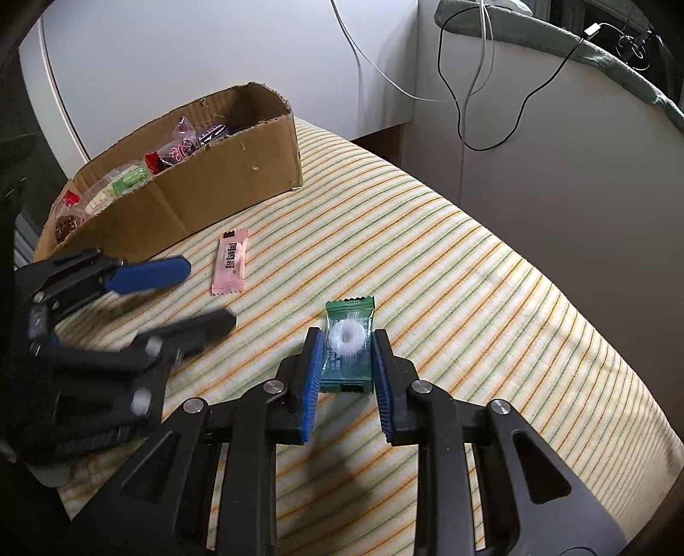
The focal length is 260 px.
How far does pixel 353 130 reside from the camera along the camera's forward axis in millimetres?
478

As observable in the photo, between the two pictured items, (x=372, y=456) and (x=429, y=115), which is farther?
(x=429, y=115)

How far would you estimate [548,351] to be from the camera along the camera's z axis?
0.11 meters

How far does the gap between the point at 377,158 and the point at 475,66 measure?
345mm

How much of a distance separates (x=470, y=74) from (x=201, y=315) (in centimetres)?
53.0

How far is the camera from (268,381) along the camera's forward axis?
80mm

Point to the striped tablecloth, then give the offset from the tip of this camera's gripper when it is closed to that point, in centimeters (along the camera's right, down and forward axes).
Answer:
(470, 278), offset (7.3, -3.2, 1.3)

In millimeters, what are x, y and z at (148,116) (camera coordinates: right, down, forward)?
(-260, -205, 233)

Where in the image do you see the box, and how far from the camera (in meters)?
[222, 171], 0.151 meters

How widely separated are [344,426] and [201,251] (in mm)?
145

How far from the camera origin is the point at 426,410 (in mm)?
68

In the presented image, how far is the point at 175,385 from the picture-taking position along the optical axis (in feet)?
0.37

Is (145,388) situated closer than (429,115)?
Yes

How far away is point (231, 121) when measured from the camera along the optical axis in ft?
0.85

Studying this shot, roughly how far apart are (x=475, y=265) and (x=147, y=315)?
0.703 feet

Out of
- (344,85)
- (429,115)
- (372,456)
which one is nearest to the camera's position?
(372,456)

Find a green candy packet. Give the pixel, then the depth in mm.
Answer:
[347, 342], 119 mm

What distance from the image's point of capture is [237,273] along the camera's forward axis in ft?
0.50

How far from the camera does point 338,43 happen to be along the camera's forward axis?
1.035ft

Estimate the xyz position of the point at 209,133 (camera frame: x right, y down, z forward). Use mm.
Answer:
(-140, -142, 221)
